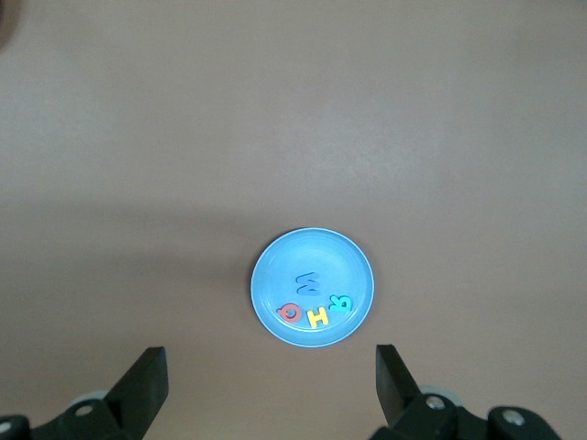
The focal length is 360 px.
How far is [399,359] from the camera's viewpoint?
13.3 cm

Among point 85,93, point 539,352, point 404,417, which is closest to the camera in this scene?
point 404,417

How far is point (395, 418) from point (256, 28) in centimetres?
56.4

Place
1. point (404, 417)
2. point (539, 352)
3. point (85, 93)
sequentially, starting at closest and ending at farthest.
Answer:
point (404, 417)
point (85, 93)
point (539, 352)

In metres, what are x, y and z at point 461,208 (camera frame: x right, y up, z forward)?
(0.275, 0.021, 0.584)

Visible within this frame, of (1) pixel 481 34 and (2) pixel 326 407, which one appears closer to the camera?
(1) pixel 481 34

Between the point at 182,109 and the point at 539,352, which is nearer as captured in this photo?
the point at 182,109

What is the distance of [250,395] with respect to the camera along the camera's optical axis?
0.612 metres

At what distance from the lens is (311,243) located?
0.579m

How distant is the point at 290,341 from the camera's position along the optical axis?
0.578 meters

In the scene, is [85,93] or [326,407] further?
[326,407]

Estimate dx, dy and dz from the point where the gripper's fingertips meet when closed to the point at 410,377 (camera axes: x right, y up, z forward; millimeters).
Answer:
(50, 6, -43)

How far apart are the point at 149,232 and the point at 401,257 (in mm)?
415

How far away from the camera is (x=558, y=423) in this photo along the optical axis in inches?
25.02

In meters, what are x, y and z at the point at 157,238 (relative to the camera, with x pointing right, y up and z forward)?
(-0.224, -0.028, 0.574)

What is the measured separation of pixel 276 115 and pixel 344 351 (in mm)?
410

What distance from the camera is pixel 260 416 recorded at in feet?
2.026

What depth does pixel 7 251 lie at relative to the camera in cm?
56.8

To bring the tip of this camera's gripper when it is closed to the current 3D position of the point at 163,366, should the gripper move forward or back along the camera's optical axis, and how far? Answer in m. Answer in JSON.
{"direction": "back", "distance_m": 0.019}

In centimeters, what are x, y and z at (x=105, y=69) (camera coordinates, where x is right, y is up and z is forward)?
(-29.1, 23.4, 54.0)

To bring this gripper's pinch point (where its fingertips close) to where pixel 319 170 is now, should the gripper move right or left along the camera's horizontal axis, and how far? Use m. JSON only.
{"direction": "right", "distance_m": 0.049}

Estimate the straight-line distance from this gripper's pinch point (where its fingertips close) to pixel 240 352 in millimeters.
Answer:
475

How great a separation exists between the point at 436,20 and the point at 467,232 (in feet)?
1.118

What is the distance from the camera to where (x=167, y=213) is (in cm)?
56.9

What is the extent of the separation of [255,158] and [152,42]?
0.767 ft

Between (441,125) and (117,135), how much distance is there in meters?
0.513

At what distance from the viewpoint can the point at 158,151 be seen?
55.7 cm
